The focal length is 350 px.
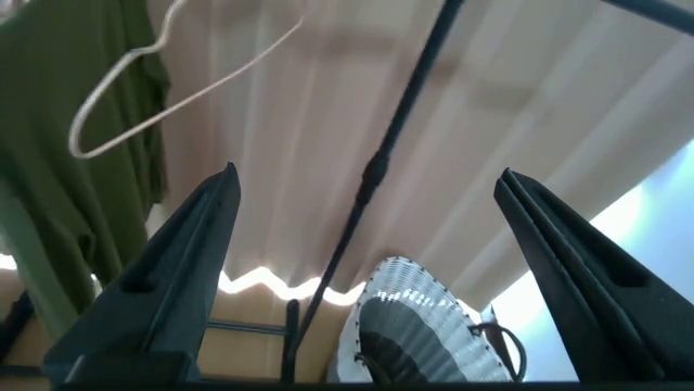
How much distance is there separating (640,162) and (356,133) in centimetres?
73.2

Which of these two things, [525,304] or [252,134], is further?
[525,304]

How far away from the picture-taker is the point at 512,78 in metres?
0.780

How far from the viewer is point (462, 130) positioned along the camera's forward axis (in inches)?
34.25

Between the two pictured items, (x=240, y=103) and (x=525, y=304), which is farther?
(x=525, y=304)

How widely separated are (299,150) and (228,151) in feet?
0.563

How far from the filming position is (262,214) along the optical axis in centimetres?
104.6

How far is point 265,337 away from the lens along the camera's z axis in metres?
1.106

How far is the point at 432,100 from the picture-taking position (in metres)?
0.805

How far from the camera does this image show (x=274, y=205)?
1.024 meters

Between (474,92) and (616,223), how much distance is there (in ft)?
1.784

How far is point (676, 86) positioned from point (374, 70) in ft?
2.217

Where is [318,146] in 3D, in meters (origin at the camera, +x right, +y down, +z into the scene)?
(-0.063, -0.123, 0.865)

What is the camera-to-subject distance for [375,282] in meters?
0.930

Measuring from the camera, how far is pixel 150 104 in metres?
0.659

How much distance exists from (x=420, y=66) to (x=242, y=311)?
893 millimetres

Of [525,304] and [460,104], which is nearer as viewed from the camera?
[460,104]

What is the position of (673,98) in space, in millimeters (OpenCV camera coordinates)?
(745, -223, 793)

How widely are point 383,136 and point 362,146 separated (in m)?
0.057

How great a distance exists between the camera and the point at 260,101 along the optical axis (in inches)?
29.87

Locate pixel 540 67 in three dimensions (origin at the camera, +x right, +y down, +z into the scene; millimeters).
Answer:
(427, -280, 765)
